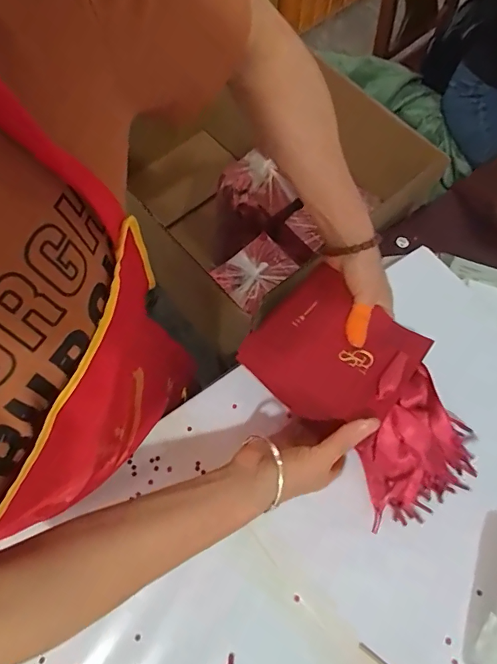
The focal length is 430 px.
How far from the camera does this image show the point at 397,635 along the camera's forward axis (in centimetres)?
38.7

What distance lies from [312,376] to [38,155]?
29.3cm

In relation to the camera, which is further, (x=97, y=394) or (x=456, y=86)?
(x=456, y=86)

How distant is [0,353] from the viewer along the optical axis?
0.595 feet

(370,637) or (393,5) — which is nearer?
(370,637)

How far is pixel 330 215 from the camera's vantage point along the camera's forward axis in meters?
0.408

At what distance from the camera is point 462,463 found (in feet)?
1.437

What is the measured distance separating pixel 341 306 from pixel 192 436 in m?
0.206

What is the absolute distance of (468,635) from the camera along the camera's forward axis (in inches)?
15.13

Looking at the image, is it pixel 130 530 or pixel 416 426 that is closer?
pixel 130 530

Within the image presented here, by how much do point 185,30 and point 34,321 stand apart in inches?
7.52

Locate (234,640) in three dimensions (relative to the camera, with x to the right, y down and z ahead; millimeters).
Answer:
(-12, 277, 386)

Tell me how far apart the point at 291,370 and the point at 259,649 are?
0.818 feet

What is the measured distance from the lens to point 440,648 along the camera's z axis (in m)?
0.383

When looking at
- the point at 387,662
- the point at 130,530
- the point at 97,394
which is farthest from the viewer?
the point at 387,662

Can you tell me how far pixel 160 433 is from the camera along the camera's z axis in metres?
0.455

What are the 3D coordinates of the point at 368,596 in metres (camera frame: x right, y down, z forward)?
(0.111, 0.245, 0.398)

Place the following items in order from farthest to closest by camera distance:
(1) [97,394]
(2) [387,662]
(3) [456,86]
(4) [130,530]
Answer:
(3) [456,86]
(2) [387,662]
(4) [130,530]
(1) [97,394]

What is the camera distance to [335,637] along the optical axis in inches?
15.12

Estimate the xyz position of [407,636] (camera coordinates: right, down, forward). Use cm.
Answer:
(14.3, 27.4, 38.7)

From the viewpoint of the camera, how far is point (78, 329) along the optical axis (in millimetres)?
204

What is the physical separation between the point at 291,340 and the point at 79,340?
0.794 feet

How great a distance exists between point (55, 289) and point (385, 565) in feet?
1.277
